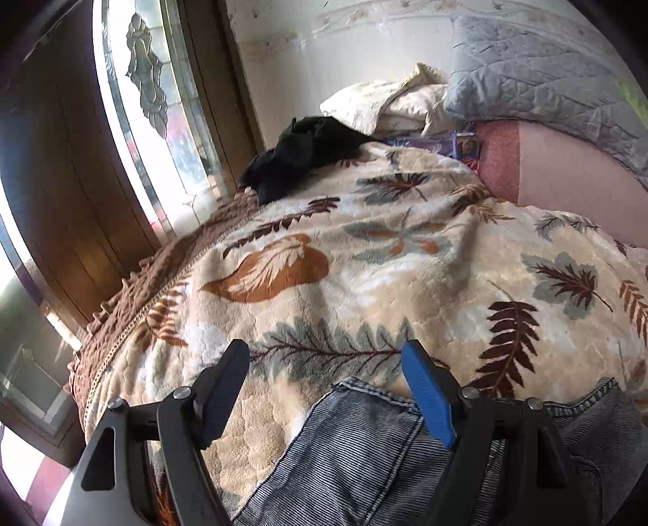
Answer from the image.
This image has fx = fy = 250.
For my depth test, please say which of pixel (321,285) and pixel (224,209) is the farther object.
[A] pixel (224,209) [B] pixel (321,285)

[A] pixel (224,209)

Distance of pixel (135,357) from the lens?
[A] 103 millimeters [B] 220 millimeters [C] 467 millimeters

[B] 220 millimeters

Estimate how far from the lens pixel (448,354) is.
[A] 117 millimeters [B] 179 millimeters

[B] 179 millimeters

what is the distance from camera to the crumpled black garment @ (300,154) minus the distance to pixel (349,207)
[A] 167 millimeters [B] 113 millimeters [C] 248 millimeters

[B] 113 millimeters

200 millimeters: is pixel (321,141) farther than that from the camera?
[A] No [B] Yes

[B] Yes

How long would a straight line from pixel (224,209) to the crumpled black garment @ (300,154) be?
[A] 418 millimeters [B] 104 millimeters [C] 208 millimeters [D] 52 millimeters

[C] 208 millimeters

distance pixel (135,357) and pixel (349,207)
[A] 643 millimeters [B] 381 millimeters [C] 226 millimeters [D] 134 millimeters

[B] 381 millimeters

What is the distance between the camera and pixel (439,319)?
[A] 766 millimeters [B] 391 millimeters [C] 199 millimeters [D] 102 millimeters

[C] 199 millimeters

